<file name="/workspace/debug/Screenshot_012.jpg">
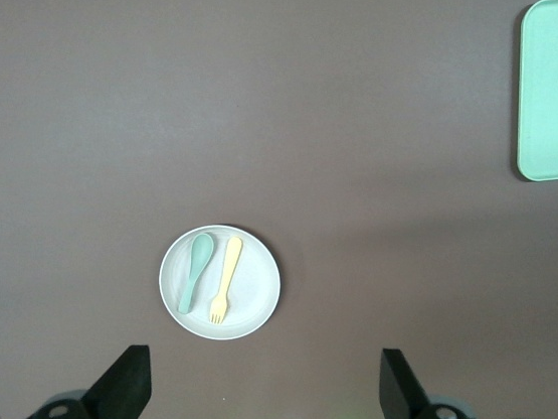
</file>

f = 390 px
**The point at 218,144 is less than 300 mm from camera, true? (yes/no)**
no

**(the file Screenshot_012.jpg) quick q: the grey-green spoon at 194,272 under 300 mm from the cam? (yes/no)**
no

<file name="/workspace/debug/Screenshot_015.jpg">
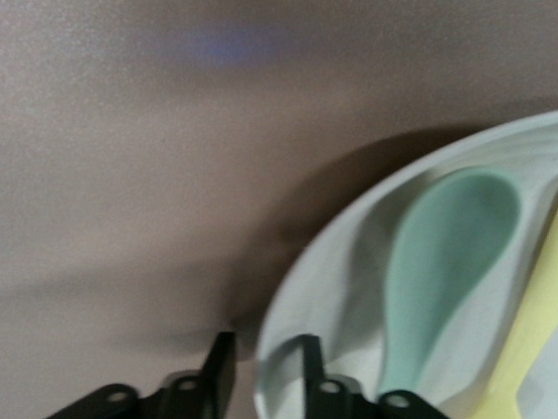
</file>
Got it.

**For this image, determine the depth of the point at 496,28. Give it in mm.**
114 mm

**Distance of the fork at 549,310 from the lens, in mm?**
145 mm

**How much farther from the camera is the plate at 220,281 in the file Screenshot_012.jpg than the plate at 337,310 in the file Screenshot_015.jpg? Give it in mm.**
514 mm

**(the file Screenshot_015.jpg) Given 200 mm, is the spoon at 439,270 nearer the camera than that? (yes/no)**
yes

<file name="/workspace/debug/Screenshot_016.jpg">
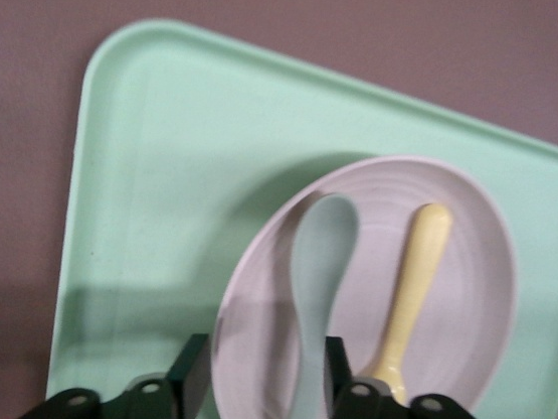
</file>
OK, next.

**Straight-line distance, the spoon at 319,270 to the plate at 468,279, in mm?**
112 mm

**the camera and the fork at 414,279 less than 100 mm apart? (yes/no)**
no

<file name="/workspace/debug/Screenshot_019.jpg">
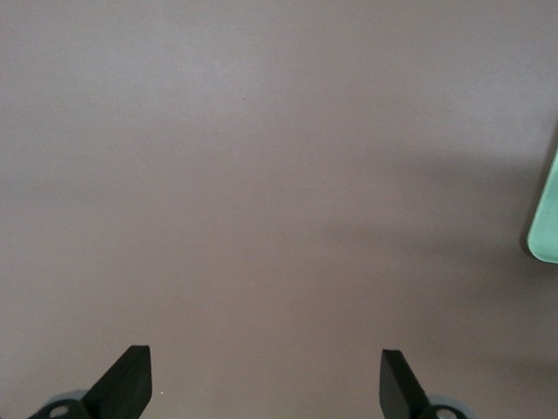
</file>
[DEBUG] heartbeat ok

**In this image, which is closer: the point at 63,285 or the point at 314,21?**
the point at 314,21

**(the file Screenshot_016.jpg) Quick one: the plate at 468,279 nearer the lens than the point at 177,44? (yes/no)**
no

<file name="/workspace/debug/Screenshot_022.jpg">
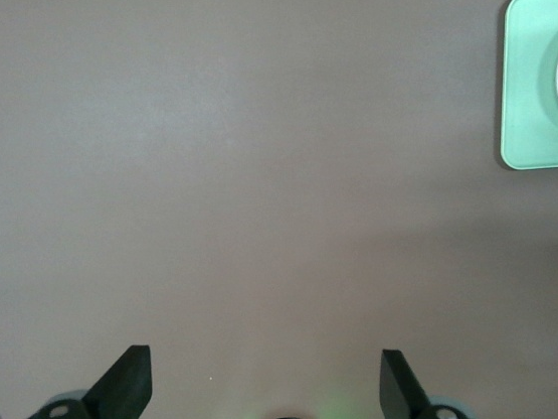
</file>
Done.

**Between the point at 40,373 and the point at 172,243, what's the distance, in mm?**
374 mm

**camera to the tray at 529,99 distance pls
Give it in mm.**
603 mm

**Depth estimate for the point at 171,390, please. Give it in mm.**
730 mm

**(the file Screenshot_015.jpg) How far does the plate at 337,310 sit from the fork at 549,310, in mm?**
82 mm

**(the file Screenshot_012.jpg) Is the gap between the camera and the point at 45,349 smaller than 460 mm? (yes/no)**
no

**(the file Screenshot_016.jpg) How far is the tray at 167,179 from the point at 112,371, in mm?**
94 mm

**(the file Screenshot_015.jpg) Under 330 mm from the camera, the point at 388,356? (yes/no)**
yes

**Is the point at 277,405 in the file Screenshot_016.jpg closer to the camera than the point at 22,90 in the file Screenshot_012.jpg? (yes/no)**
yes

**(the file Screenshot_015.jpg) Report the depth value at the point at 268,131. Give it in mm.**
123 mm

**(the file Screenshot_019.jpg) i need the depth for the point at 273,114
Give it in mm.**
545 mm

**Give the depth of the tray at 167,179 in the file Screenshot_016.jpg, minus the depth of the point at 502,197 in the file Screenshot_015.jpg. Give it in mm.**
53 mm

